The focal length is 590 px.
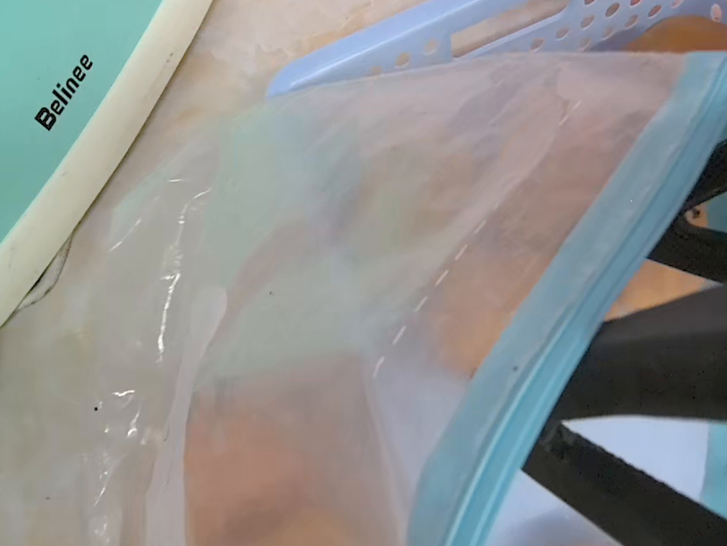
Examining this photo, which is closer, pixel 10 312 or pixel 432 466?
pixel 432 466

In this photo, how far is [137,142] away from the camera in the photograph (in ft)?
1.267

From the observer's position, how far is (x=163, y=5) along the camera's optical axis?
14.44 inches

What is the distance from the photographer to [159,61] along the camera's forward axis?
37.1 cm

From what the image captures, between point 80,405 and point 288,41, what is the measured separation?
239 mm

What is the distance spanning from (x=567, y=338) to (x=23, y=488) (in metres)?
0.338

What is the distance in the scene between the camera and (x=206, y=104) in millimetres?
387

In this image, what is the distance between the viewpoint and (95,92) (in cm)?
34.6

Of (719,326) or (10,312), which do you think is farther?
(10,312)

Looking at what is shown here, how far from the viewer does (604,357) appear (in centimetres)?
7.6

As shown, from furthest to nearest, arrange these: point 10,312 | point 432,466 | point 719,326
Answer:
point 10,312, point 432,466, point 719,326

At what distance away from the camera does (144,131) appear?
0.388 meters

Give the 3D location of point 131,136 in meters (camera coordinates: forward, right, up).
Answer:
(0.369, -0.134, 0.074)

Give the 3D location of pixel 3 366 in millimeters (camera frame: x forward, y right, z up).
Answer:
(352, -201, -51)

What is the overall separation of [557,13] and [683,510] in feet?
0.909

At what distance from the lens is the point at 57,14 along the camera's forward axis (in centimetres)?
31.4

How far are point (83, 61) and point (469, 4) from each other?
205mm

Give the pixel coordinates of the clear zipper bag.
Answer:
[347, 316]
